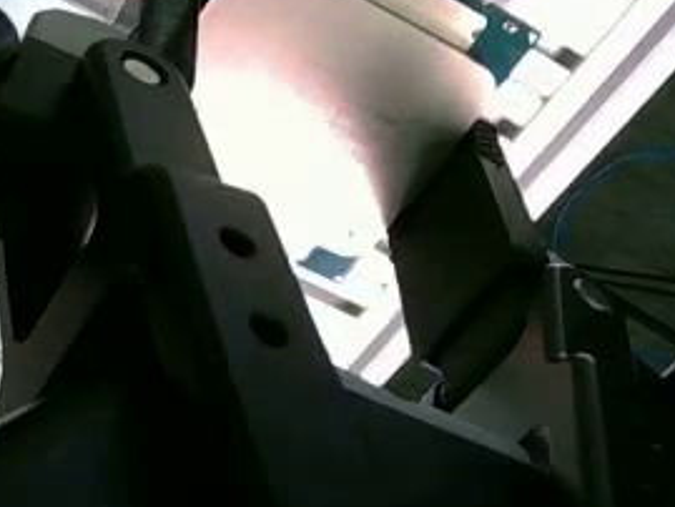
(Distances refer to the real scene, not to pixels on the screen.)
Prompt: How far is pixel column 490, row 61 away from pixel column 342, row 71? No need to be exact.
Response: 3 cm

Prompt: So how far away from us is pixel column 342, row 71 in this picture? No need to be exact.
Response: 15 cm

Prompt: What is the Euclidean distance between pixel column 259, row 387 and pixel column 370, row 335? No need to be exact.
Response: 44 cm

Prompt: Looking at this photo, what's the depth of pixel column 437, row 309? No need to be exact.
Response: 14 cm

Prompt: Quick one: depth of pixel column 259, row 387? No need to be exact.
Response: 8 cm

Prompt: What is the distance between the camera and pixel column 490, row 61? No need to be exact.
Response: 16 cm

